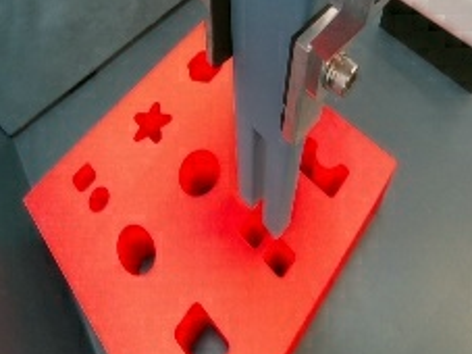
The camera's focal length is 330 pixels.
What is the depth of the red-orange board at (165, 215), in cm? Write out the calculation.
Real span ≈ 23.7 cm
Edge pixels: (69, 154), (312, 310)
Span in the image = √((312 − 69)² + (310 − 154)²) = 289 px
Depth = focal length × real span ÷ span in the image = 330 × 23.7 ÷ 289 = 27.1 cm
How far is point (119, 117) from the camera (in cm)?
31.7
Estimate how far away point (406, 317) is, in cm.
26.3
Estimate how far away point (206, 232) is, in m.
0.26
